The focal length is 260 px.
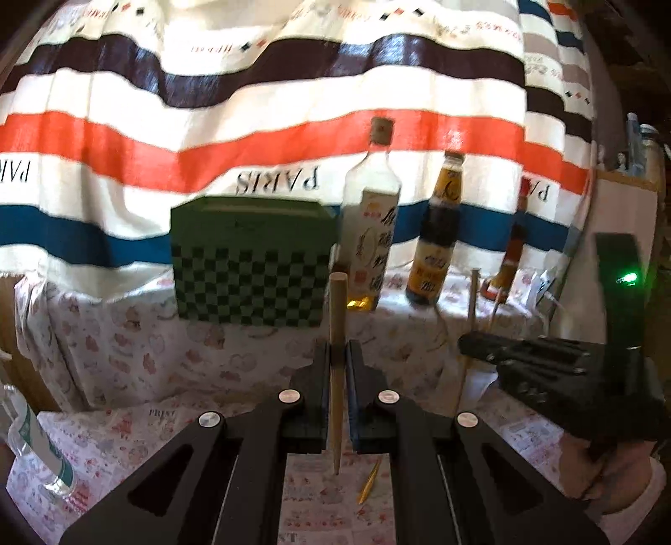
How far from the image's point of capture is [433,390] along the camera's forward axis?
40.8cm

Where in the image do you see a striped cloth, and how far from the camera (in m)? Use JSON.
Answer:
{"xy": [252, 105], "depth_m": 0.243}

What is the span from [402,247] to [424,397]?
10.12 inches

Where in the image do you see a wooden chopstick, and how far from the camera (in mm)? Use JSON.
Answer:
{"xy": [336, 319], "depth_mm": 108}

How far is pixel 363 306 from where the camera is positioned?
1.143 feet

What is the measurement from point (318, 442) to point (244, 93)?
32.7 cm

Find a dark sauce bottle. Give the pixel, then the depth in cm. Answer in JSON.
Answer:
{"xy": [436, 235], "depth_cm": 35.4}

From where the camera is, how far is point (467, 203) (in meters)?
0.340

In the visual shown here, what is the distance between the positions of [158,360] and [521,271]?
700mm

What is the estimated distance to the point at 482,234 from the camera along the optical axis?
333 millimetres

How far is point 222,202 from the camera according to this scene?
0.329 metres

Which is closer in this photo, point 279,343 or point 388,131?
point 388,131

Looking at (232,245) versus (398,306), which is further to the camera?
(398,306)

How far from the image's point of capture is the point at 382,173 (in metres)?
0.290

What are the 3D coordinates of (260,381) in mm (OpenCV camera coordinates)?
(-104, 143, 335)

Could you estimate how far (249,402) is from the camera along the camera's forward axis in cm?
33.8

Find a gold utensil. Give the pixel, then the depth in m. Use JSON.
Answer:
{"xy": [369, 482], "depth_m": 0.235}

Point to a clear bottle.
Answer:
(371,218)

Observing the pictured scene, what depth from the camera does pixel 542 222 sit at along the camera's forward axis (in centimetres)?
36.4

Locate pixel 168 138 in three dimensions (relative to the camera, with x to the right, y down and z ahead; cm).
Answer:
(-22.4, -19.1, 25.7)

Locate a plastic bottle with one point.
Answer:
(34,440)

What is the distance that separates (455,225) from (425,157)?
0.110 m
